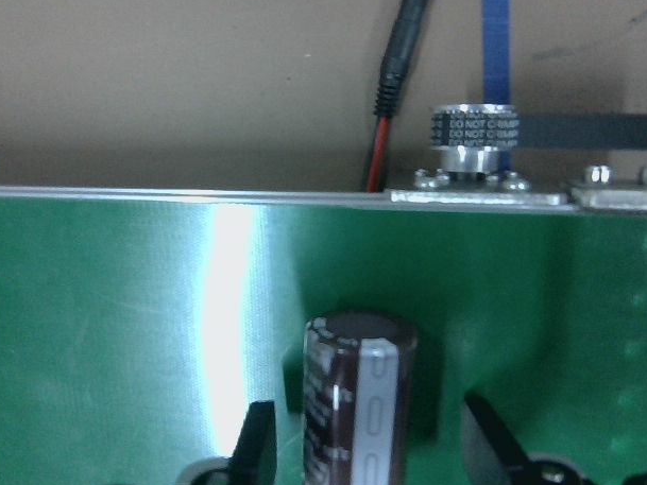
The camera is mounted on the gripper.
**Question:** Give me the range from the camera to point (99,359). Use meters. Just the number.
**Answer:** 0.172

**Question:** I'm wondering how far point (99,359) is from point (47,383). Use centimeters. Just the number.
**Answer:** 2.6

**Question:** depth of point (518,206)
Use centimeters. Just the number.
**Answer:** 13.2

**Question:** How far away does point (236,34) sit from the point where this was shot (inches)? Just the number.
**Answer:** 8.1

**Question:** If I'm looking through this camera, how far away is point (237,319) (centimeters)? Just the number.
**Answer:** 15.8

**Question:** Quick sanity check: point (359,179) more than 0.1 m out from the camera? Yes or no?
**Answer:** Yes

